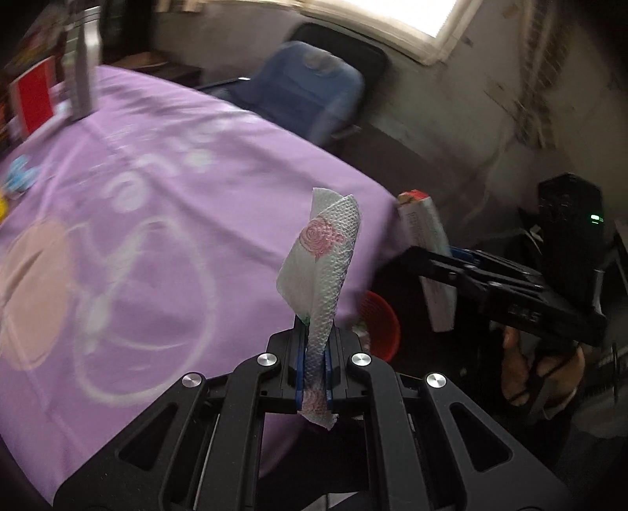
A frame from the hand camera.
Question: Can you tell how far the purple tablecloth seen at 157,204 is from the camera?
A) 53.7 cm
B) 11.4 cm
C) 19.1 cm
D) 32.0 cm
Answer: C

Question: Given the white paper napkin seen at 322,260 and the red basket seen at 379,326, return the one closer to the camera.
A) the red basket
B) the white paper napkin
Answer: B

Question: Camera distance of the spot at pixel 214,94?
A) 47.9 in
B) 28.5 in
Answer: B

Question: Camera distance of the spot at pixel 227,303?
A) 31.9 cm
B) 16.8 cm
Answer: B

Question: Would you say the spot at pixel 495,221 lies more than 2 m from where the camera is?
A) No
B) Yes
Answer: A

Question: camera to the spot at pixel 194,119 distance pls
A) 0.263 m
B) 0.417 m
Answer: A

